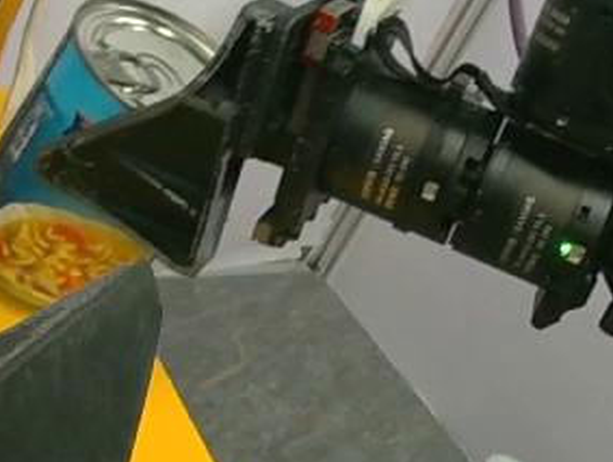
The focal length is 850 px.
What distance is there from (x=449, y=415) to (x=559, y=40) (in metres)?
0.886

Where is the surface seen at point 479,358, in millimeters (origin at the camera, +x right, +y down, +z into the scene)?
(220, 160, 1062)

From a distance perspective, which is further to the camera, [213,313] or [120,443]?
[213,313]

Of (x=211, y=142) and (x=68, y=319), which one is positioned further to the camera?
(x=211, y=142)

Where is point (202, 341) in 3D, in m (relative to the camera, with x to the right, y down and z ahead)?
(-0.113, 0.122, 0.978)

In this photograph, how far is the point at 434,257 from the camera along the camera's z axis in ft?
3.651

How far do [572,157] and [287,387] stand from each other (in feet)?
2.361

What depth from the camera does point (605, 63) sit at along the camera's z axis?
0.879ft

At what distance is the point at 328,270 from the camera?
1247 millimetres

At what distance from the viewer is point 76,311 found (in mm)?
125

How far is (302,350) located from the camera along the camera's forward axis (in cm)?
104.6

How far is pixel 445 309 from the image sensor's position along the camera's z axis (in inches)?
43.36

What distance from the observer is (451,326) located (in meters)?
1.093

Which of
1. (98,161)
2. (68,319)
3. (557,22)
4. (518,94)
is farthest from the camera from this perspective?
(98,161)

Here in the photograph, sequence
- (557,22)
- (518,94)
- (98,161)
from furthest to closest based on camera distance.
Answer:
(98,161) > (518,94) > (557,22)

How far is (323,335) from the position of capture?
3.584 feet

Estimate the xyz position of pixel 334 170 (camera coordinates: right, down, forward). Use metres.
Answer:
(0.011, -0.023, 0.313)

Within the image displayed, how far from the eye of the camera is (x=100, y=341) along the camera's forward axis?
128mm

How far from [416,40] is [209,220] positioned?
0.804 meters

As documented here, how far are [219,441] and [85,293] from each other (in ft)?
2.510

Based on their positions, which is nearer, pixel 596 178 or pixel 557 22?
pixel 557 22

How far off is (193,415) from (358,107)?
0.635 m

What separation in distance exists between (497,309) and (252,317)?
11.85 inches
